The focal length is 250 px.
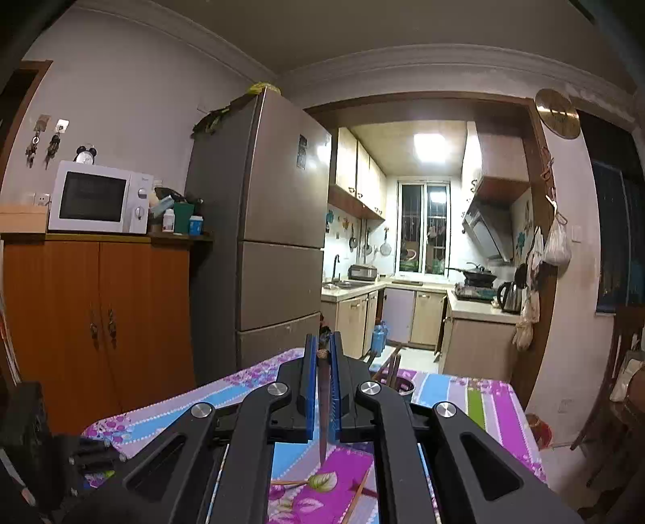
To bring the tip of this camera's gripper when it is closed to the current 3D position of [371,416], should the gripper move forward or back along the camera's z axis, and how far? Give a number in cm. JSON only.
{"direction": "back", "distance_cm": 5.8}

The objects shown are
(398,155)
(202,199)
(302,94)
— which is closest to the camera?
(202,199)

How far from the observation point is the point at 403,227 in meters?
3.414

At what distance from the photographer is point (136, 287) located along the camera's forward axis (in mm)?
730

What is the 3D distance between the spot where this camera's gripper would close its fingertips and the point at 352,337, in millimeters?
2061

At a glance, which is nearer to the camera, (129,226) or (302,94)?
(129,226)

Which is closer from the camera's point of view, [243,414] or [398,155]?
[243,414]

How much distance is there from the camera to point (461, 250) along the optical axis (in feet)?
9.683

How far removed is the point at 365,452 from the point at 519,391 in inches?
52.78

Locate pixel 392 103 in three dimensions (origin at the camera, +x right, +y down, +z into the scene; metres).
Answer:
(0.447, -1.074, 1.241)

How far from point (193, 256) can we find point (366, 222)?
9.211ft

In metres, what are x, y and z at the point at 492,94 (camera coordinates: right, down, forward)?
(1.019, -1.072, 0.911)

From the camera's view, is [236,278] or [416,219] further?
[416,219]

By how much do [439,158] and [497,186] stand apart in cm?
135.9

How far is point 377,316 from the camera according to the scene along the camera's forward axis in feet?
9.735

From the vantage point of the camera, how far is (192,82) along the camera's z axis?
3.372 ft

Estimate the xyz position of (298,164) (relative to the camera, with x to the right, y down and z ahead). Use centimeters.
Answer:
(-10.5, -51.5, 108.1)

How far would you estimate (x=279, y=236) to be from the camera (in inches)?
40.56

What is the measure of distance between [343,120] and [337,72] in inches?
15.63

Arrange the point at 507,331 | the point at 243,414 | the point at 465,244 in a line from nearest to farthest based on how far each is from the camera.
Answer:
1. the point at 243,414
2. the point at 507,331
3. the point at 465,244

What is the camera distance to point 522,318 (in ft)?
3.353

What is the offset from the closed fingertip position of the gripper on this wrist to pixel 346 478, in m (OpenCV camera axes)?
(0.038, 0.279, 0.158)

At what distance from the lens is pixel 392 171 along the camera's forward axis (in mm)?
3174

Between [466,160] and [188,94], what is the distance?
245.9cm

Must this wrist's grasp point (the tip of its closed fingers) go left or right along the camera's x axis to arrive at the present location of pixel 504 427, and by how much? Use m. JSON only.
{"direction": "right", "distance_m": 0.400}

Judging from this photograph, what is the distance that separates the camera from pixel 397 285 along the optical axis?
295.7 cm

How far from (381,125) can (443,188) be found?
1641 millimetres
